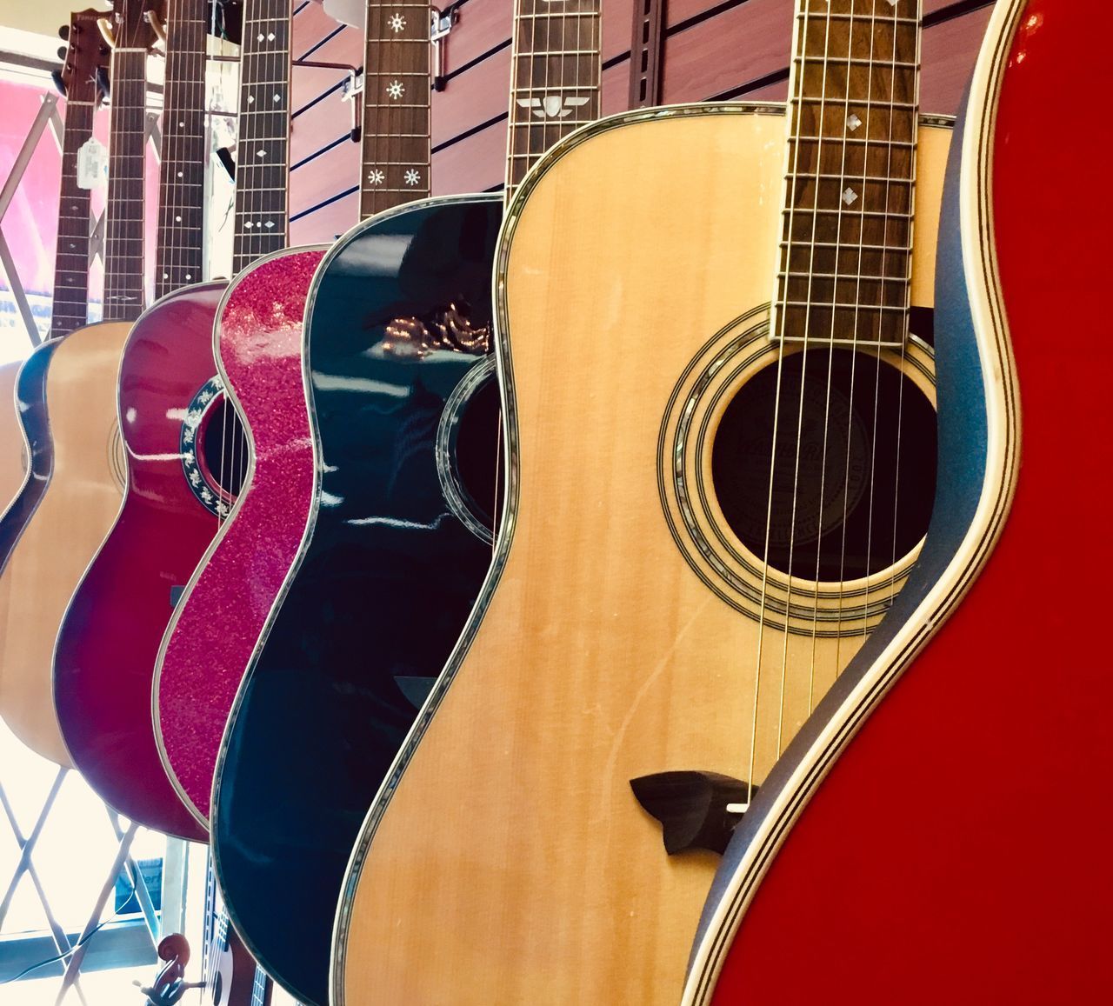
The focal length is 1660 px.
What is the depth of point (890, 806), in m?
0.88
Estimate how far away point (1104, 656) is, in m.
0.87
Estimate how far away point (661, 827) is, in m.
1.02
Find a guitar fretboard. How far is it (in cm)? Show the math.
Position in the image: (125, 189)
Opposite edges: (120, 321), (129, 47)
Span in pixels = √((129 − 120)² + (321 − 47)²) = 274 px
Actual span ≈ 35.0 cm
Depth = focal length × actual span / span in pixels = 1660 × 35.0 / 274 = 212.0 cm
